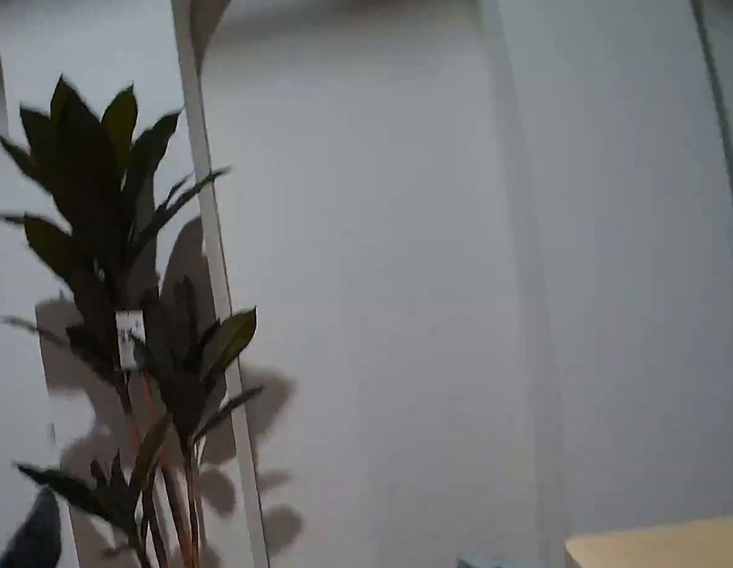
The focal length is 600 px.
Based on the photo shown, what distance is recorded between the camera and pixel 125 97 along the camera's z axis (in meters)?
1.19

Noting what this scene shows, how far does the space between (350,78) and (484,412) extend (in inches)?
38.66

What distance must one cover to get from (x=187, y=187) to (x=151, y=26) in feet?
1.43

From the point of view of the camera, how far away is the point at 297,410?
1.65 meters

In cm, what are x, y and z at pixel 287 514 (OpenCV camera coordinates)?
(-20.7, 65.0, 162.8)

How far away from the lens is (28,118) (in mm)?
1131

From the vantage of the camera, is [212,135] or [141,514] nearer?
[141,514]

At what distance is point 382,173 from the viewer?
5.580 feet

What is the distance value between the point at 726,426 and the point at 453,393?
2.216ft

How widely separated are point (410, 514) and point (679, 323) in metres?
0.84

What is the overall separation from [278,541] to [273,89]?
1.28m

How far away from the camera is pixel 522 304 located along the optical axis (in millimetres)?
1674

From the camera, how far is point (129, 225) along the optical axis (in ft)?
4.31

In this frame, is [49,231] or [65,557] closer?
[49,231]

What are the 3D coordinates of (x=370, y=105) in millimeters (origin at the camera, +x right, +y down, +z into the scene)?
(17, -490, 1714)

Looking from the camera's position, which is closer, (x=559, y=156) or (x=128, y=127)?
(x=128, y=127)

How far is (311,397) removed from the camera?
1.66 meters

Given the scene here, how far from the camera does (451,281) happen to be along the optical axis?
168.1 cm

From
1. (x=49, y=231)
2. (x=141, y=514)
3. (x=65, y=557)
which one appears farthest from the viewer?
(x=65, y=557)

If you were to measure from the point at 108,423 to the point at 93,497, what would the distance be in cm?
26.8

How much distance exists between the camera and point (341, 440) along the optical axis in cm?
164.8

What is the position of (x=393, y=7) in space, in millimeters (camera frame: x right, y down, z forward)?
(83, -767, 1737)

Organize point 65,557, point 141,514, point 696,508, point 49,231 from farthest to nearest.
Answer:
point 65,557, point 696,508, point 141,514, point 49,231
